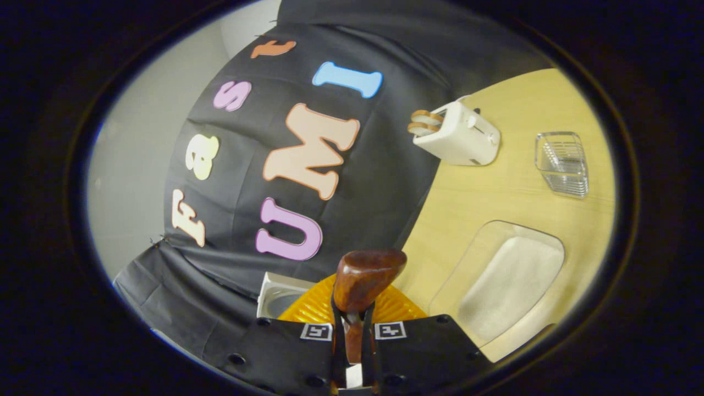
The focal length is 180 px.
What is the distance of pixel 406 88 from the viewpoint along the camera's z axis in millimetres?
550

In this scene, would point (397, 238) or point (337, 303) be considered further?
point (397, 238)

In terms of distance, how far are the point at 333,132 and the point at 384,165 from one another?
24.4 cm

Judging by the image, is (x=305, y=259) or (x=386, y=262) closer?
(x=386, y=262)

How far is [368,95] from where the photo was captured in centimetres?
57.5

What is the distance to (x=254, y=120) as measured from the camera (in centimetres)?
58.0

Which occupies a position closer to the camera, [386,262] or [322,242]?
[386,262]

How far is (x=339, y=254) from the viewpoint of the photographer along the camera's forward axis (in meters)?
0.69

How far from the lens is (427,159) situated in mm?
640

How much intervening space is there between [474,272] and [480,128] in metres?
0.36

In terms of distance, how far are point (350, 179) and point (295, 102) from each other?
0.44 m

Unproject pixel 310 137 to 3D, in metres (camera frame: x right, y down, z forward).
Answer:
(-0.157, -0.278, 0.607)

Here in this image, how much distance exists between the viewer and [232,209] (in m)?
0.60

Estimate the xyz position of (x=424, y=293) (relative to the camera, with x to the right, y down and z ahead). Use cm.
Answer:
(20.3, 29.0, 39.9)

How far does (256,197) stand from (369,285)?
2.184 ft

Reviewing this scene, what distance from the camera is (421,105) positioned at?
1.861 feet

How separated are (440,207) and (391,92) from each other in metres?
0.54

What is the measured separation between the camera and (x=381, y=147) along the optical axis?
63.0 centimetres

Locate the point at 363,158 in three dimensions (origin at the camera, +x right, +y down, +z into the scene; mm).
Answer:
(43, -185, 635)

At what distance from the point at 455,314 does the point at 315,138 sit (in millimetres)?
750

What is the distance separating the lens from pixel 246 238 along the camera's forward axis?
628 mm
